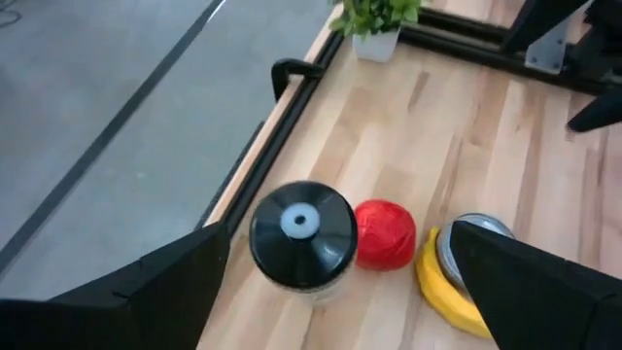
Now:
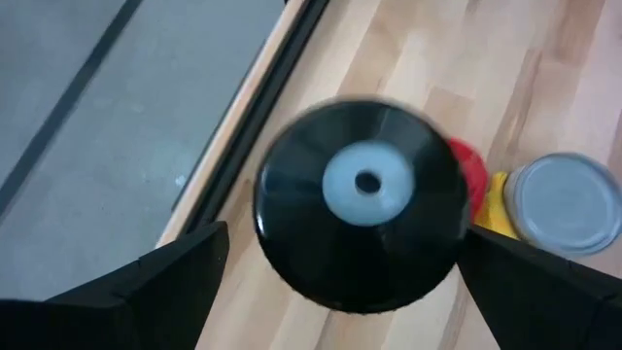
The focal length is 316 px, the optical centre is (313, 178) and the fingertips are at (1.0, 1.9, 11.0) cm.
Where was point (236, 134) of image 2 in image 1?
[235, 200]
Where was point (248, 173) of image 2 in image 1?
[243, 229]
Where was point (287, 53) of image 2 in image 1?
[274, 142]
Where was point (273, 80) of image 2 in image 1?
[263, 161]
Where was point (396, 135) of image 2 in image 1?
[317, 201]
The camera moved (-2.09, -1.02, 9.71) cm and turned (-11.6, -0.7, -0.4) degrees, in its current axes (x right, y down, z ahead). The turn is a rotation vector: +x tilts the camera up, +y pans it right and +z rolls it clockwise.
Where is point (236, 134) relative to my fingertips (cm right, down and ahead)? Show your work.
Match in image 1: (235, 200)
Lens distortion: small
Corrected for the turn = (235, 200) rotated by (11.6, 0.7, 0.4) degrees = (239, 135)
Shift in x = 239 - 236 = 3 px, too small to triangulate
Depth ≈ 30.9 cm
Right of the camera = (x - centre x) * depth / focal length = (236 - 313) * 30.9 / 316 = -7.5 cm
Down from the camera = (y - centre y) * depth / focal length = (134 - 178) * 30.9 / 316 = -4.3 cm
From the fingertips = (right, down, depth) - fingertips = (-7.5, -4.3, 30.9) - (1.0, 1.9, 11.0) = (-8.5, -6.2, 19.9) cm
Is that point where the fingertips would close? no
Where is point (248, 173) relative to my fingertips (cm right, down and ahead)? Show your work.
Match in image 1: (243, 229)
Lens distortion: small
Corrected for the turn = (243, 229) rotated by (11.6, 0.7, 0.4) degrees = (248, 164)
Shift in y = 164 - 173 = -9 px, too small to triangulate
Depth ≈ 31.4 cm
Right of the camera = (x - centre x) * depth / focal length = (248 - 313) * 31.4 / 316 = -6.5 cm
Down from the camera = (y - centre y) * depth / focal length = (173 - 178) * 31.4 / 316 = -0.5 cm
From the fingertips = (right, down, depth) - fingertips = (-6.5, -0.5, 31.4) - (1.0, 1.9, 11.0) = (-7.5, -2.4, 20.4) cm
Is that point where the fingertips would close? no
